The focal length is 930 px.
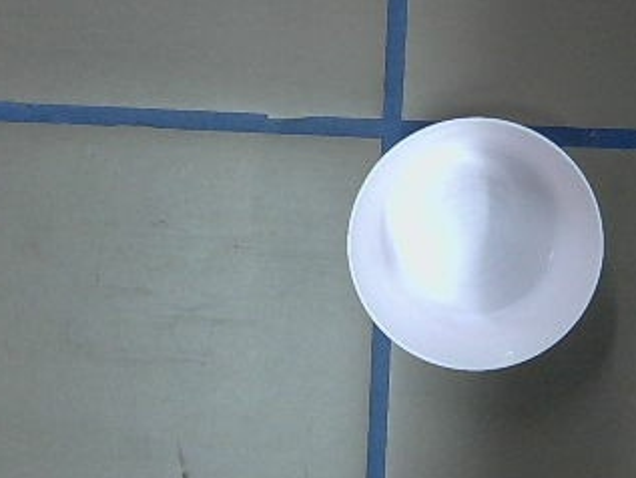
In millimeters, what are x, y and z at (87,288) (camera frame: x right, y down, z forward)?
(-120, 25, 502)

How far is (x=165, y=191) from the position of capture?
0.487 m

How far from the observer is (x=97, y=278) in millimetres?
500

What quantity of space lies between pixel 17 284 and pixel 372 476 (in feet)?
0.698

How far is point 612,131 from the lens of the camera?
1.475ft

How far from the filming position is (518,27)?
1.468ft

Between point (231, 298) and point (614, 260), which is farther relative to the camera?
point (231, 298)

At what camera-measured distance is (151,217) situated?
49.0 centimetres

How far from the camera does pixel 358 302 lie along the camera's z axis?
1.582ft

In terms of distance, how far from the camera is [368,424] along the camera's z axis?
492mm

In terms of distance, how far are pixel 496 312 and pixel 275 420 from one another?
0.130m

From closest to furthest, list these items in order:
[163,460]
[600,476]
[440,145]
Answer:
[440,145], [600,476], [163,460]

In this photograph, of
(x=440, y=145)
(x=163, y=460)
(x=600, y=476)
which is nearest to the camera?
(x=440, y=145)

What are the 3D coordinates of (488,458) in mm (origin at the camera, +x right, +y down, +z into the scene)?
(89, 115, 486)

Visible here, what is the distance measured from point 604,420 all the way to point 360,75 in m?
0.217

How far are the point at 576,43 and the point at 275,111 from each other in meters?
0.154

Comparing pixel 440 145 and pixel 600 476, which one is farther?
pixel 600 476

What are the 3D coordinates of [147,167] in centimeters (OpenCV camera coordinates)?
(-8.7, -3.7, 48.6)

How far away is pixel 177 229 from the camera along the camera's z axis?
19.27 inches

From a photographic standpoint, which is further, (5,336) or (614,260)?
(5,336)

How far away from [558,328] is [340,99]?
0.156m

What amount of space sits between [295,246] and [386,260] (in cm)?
4.8

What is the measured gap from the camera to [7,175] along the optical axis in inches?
19.59
